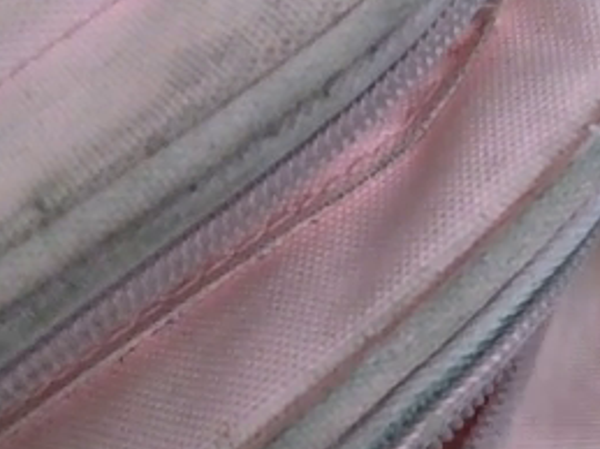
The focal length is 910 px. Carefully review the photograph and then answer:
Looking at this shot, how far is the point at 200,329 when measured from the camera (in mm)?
135

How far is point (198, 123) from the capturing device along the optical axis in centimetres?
13.2

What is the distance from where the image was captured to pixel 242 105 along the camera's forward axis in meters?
0.133

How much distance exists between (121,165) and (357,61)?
3.7cm

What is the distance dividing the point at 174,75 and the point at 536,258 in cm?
6.0

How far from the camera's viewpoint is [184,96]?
0.443ft

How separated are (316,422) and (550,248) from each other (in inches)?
1.74

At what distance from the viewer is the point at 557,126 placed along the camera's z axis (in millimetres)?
141

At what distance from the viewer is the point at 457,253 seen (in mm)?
134

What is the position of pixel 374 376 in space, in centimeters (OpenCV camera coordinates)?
(1.1, 2.2, 12.7)

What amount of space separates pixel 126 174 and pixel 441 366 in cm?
5.2

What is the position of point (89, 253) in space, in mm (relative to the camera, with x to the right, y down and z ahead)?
(-29, 4, 128)

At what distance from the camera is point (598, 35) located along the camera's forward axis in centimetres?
14.6

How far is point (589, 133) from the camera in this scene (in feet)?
0.461

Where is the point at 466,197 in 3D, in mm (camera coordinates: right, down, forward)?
(25, -4, 137)

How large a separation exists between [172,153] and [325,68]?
0.025 metres

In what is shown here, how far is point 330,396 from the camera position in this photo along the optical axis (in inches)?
4.98
